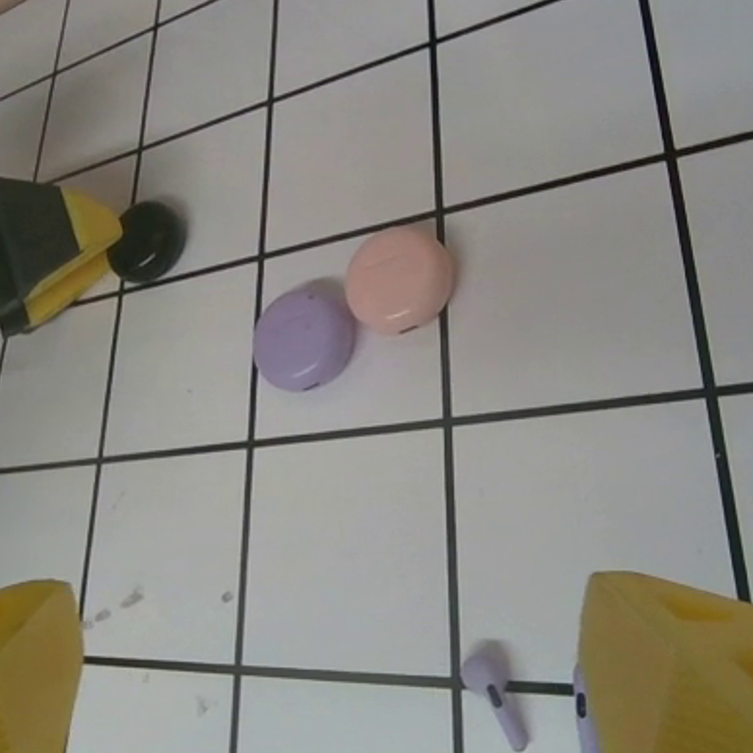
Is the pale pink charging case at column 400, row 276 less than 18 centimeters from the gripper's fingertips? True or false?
False.
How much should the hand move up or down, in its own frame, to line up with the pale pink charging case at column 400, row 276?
Down: 5.3 centimeters.
